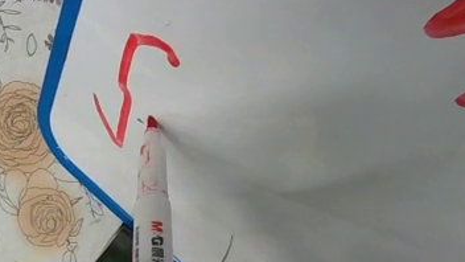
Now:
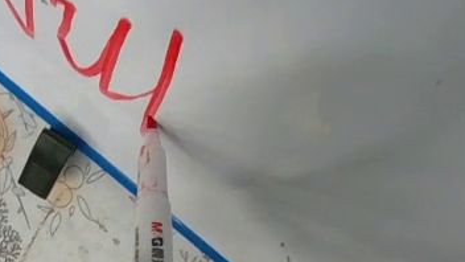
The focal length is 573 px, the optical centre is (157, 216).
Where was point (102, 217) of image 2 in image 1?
out of view
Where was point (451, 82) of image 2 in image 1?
out of view
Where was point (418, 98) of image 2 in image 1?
out of view
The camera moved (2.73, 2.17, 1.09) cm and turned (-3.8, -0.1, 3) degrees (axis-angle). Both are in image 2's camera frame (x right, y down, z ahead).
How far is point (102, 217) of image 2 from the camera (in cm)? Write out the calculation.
In image 1: out of view, so can't triangulate
Depth ≈ 24.5 cm
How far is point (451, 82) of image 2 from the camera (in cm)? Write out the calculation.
In image 1: out of view, so can't triangulate
Depth ≈ 11.5 cm
